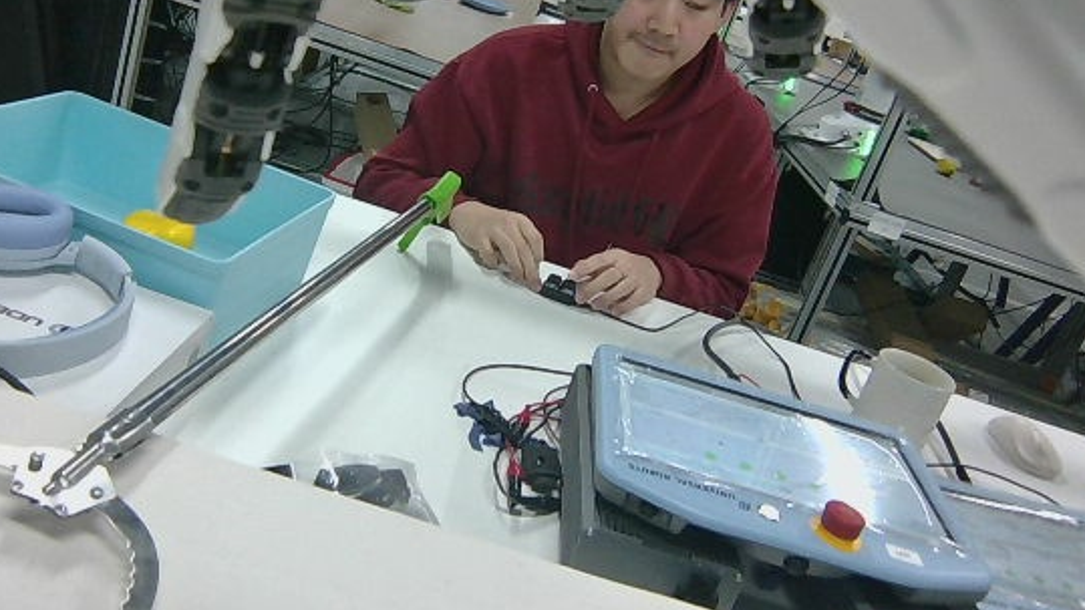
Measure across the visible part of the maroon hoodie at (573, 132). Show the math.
Physical size ≈ 54.9 cm
Endpoints: (427, 85), (772, 196)
Size in the image = √((772 − 427)² + (196 − 85)²) = 362 px
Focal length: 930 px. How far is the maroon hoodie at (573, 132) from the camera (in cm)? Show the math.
Distance from the camera = focal length × physical size / size in the image = 930 × 54.9 / 362 = 141.0 cm
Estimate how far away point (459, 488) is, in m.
0.743
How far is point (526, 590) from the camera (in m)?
0.534
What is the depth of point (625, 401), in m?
0.760
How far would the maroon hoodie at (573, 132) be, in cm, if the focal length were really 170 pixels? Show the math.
Distance from the camera = focal length × physical size / size in the image = 170 × 54.9 / 362 = 25.8 cm
